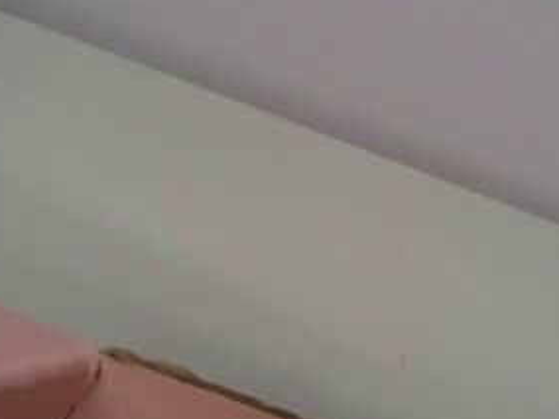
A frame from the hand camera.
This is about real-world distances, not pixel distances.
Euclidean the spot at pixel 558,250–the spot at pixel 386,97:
0.171 m.
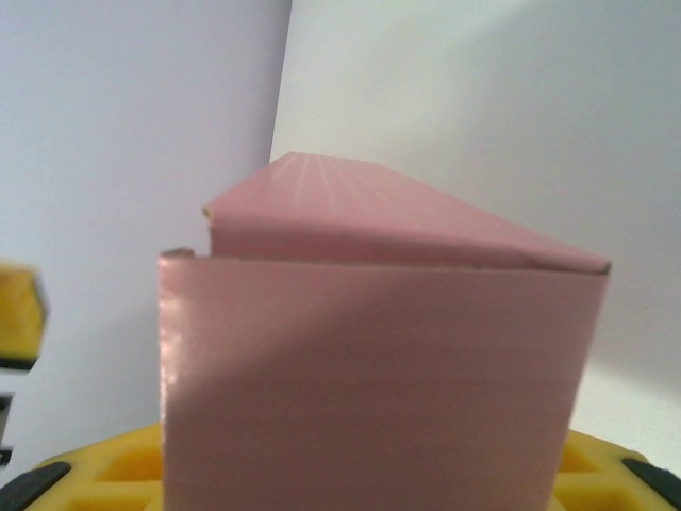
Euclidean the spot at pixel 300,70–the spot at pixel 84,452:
0.616 m.
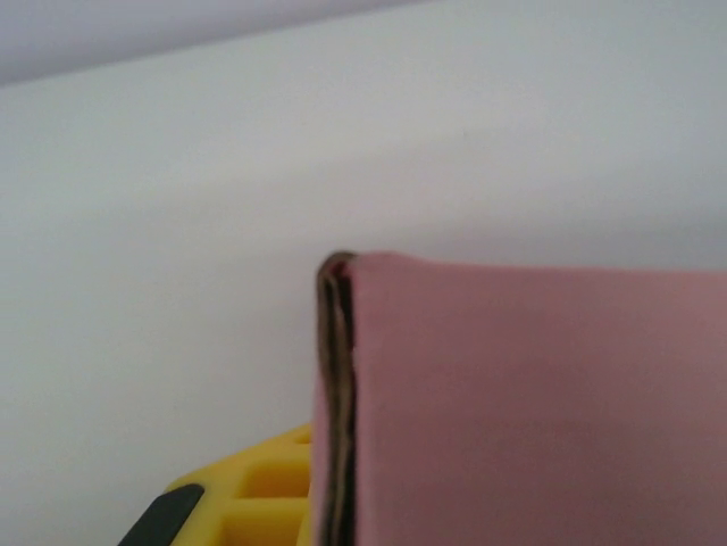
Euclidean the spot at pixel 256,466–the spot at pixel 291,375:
0.142 m.
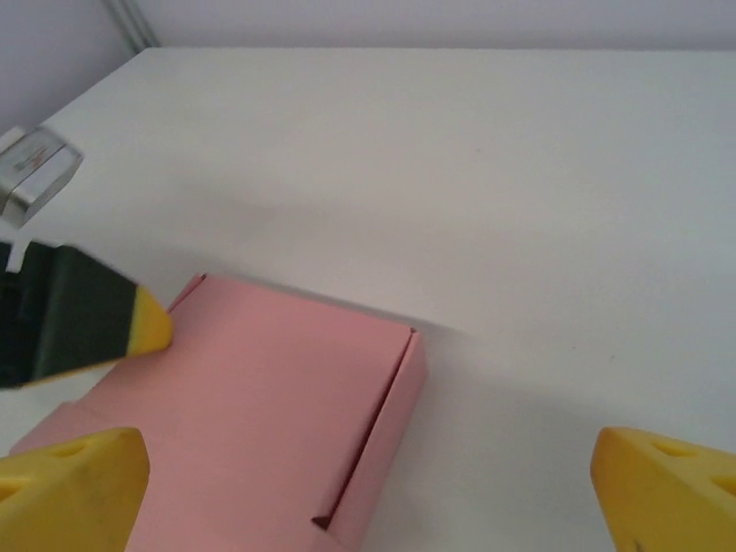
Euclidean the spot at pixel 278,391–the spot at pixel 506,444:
0.113 m.
